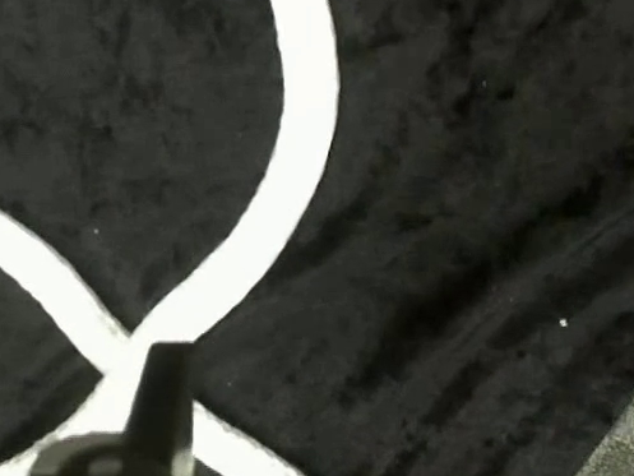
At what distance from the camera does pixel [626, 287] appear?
Approximately 26 centimetres.

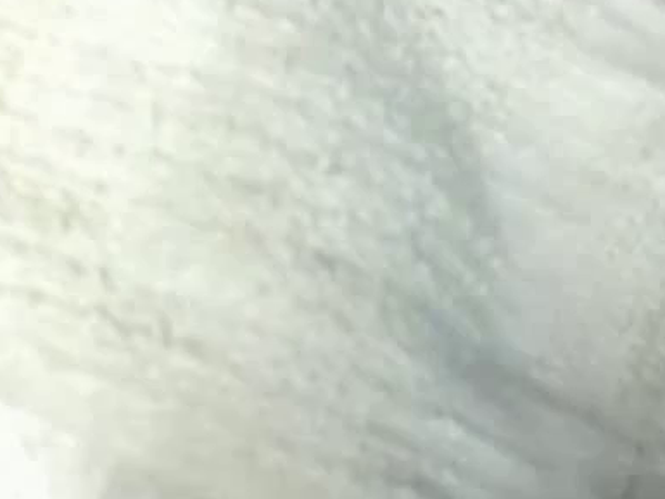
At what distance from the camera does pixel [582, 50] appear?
Approximately 16 centimetres.

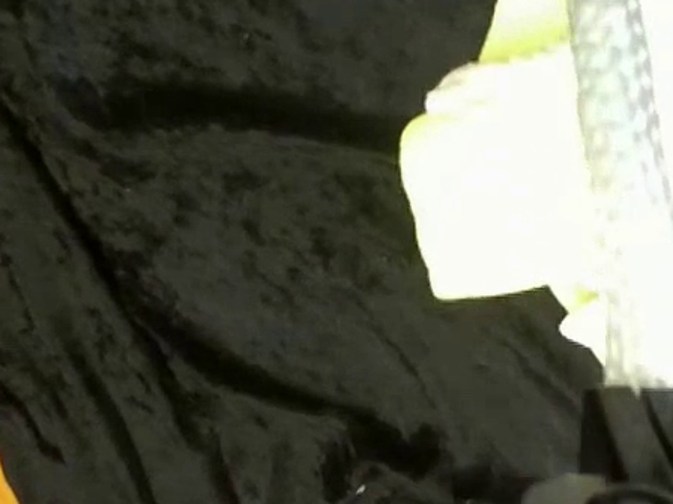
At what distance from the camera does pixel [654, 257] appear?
Approximately 17 centimetres.

